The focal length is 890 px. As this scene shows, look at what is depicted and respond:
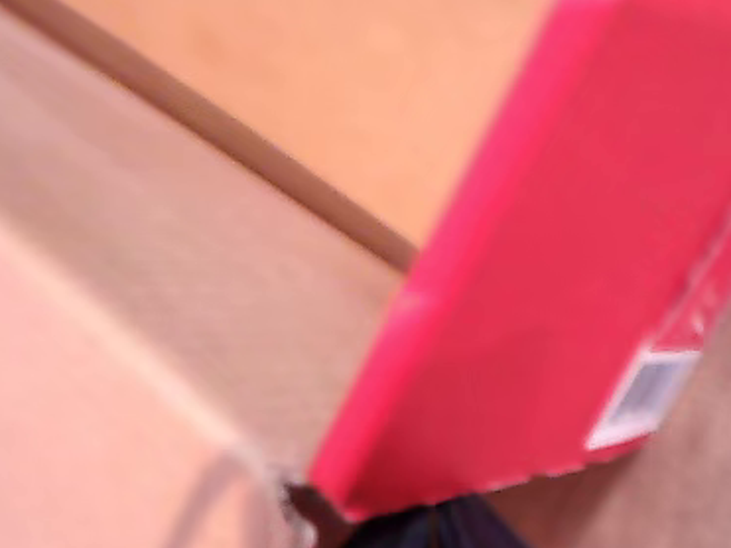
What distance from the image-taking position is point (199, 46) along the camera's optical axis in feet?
0.89

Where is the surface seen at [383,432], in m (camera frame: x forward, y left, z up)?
(0.095, -0.002, -0.017)

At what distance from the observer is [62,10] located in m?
0.31

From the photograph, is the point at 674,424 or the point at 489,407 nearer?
the point at 489,407

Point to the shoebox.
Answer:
[645, 174]

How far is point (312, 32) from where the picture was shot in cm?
24.8

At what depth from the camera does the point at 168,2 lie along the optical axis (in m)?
0.28

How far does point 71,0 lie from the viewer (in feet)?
1.01

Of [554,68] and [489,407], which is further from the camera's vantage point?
[489,407]

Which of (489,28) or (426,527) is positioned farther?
(489,28)

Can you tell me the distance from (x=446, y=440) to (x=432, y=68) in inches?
5.42

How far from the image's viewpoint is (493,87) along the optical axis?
214 millimetres

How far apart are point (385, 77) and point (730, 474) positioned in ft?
0.42

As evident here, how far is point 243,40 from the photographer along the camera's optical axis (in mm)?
262

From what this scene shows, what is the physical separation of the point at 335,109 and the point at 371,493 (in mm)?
157

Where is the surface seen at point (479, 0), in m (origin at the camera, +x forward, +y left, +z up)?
(0.218, -0.028, 0.066)

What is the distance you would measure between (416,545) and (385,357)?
2.7 centimetres

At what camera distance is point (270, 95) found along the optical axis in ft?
0.83
